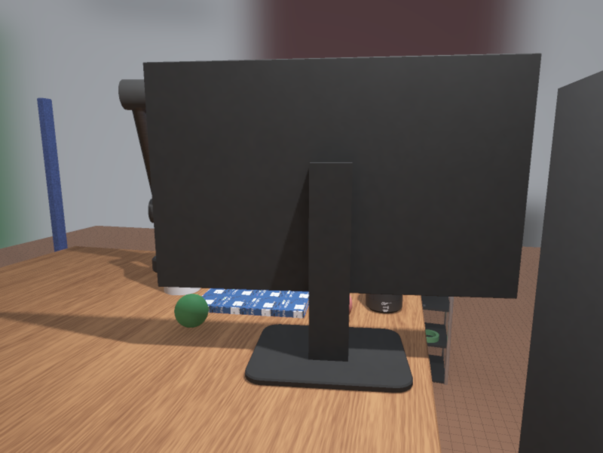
1. Work out which of pixel (170, 165) and the ball seen at (191, 310) is closer to the camera.
pixel (170, 165)
2. Which sits closer to the camera, pixel (412, 201) or the book seen at (258, 302), in this frame?
pixel (412, 201)
3. From the camera's viewpoint, is pixel (295, 300) closer in than pixel (460, 81)?
nope
4. I'm wondering how far the monitor seen at (407, 192) is from the ball seen at (191, 310).
approximately 38.9 cm
5. Which sits further from the lens, the monitor seen at (407, 192) or pixel (137, 84)?
pixel (137, 84)
6. Work out how far pixel (454, 62) is from the camera's viewpoint.
approximately 50.0 cm
7. Depth reading at pixel (429, 77)?
approximately 50.6 cm
